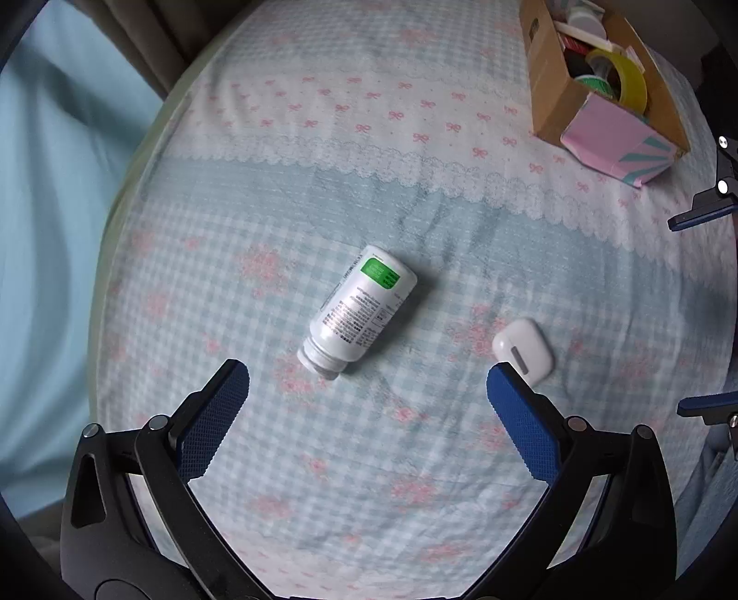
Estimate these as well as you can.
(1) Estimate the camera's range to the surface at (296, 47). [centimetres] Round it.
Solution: approximately 30 cm
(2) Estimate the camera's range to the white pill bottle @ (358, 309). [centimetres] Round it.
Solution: approximately 21 cm
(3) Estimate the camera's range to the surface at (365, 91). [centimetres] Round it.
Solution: approximately 27 cm
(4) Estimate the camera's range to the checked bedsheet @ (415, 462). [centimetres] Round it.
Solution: approximately 22 cm
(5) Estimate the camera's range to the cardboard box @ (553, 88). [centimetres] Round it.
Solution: approximately 17 cm
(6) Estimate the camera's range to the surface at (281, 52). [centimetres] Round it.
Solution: approximately 30 cm
